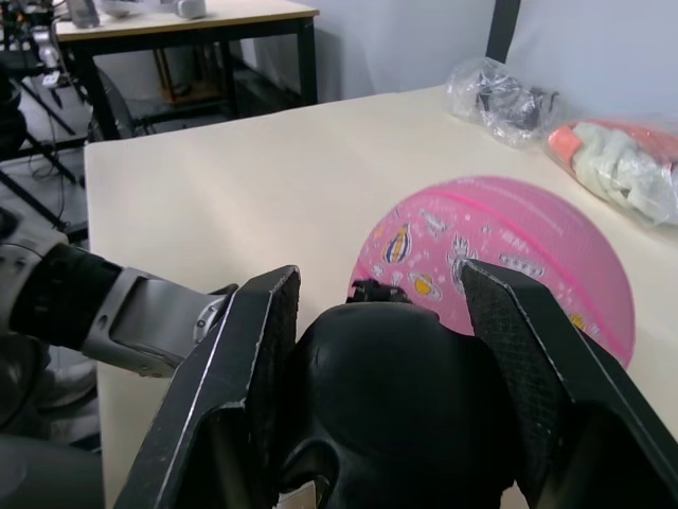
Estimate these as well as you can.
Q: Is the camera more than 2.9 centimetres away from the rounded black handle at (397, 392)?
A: yes
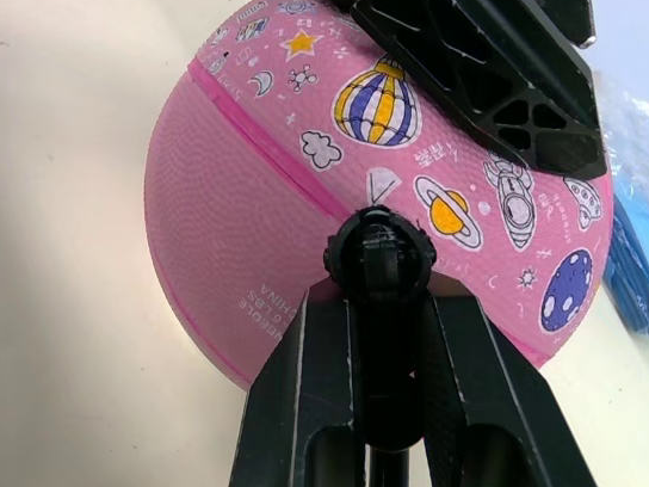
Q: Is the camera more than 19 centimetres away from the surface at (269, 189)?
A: no
